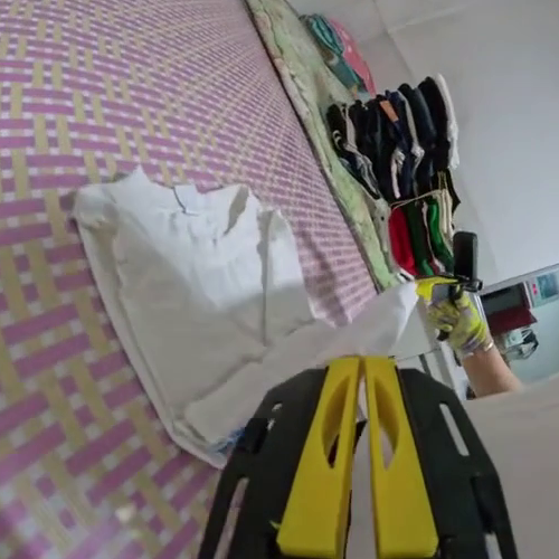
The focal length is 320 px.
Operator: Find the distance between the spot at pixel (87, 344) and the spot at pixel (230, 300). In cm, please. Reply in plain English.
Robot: Straight-line distance, the spot at pixel (87, 344) to the spot at pixel (230, 300): 17.8 centimetres.
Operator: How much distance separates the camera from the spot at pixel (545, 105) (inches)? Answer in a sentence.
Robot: The z-distance from the camera to the spot at pixel (545, 105) is 55.5 inches.
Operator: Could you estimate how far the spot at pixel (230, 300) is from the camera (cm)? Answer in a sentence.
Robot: The camera sees the spot at pixel (230, 300) at a depth of 37.9 centimetres.
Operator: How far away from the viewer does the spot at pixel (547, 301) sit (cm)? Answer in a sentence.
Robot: The camera sees the spot at pixel (547, 301) at a depth of 305.5 centimetres.
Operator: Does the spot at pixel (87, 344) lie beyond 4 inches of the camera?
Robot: yes
